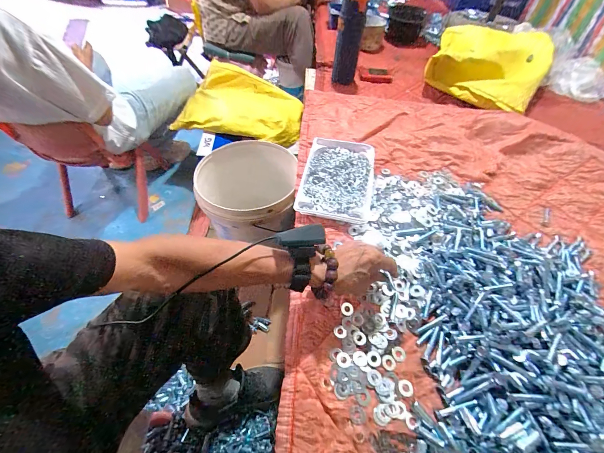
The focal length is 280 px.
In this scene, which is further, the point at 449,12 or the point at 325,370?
the point at 449,12

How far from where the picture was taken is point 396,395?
1.314 feet

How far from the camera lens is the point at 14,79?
1.915 feet

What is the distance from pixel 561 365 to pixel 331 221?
39.9 centimetres

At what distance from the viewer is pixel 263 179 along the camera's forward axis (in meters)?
0.933

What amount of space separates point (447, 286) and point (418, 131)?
45.5 cm

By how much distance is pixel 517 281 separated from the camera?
1.485 ft

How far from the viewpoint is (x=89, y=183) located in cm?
114.3

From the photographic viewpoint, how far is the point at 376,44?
3.286 feet

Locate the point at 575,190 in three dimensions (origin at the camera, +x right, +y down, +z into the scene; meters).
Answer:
(0.607, -0.080, 0.621)

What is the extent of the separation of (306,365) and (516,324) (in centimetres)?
30.6

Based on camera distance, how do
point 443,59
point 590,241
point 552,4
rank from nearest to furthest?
point 590,241, point 443,59, point 552,4

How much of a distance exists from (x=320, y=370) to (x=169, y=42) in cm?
138.6

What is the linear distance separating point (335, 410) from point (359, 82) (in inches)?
34.35

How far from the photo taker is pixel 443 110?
0.783 metres

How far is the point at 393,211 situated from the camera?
22.67 inches

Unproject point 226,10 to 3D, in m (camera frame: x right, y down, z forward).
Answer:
(-0.286, -0.817, 1.060)

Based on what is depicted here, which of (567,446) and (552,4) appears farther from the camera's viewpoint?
(552,4)

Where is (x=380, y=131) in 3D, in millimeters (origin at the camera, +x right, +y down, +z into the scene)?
(208, -251, 740)

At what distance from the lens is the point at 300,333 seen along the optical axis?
44.6 centimetres

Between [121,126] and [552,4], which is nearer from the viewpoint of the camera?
[121,126]

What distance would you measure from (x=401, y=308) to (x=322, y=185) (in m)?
0.302

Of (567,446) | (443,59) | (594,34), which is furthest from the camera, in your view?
(594,34)
